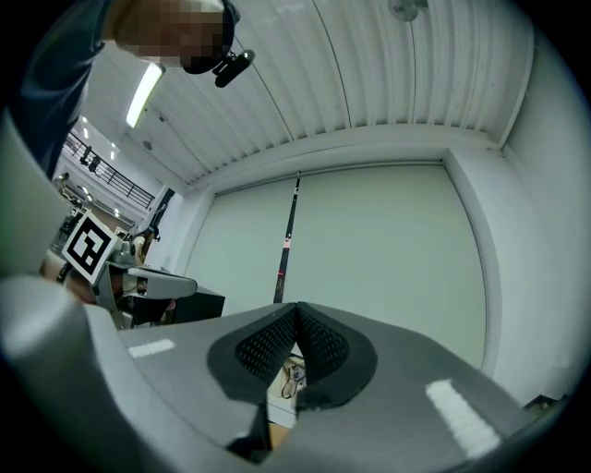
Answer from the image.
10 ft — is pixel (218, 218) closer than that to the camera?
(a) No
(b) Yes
(b)

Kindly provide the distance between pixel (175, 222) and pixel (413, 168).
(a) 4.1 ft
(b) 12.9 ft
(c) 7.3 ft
(b)

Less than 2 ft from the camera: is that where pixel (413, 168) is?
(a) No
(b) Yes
(a)

